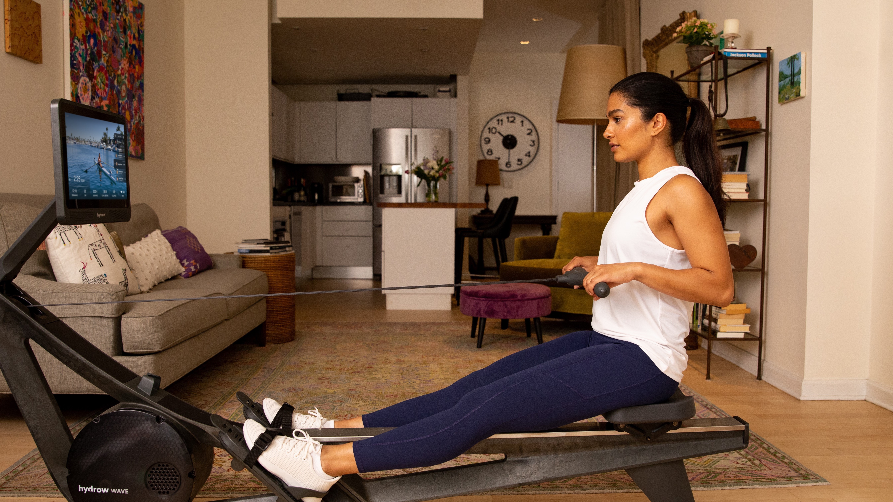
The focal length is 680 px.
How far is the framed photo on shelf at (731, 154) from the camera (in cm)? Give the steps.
Endpoints: (733, 142), (733, 171)
True span ~ 15.7 cm
Apparent span = 171 - 142 = 29 px
Depth = focal length * true span / apparent span = 680 * 15.7 / 29 = 368.1 cm
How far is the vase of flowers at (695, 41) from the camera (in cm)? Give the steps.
Endpoints: (694, 16), (694, 67)
True span ~ 25.9 cm
Apparent span = 67 - 16 = 51 px
Depth = focal length * true span / apparent span = 680 * 25.9 / 51 = 345.3 cm
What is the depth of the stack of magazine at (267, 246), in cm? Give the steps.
Endpoints: (236, 246), (292, 245)
True span ~ 35.1 cm
Apparent span = sqrt((292 - 236)**2 + (246 - 245)**2) = 56 px
Depth = focal length * true span / apparent span = 680 * 35.1 / 56 = 426.2 cm
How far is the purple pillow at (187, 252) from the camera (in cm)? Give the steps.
Endpoints: (178, 226), (197, 273)
True span ~ 29.6 cm
Apparent span = sqrt((197 - 178)**2 + (273 - 226)**2) = 51 px
Depth = focal length * true span / apparent span = 680 * 29.6 / 51 = 394.7 cm
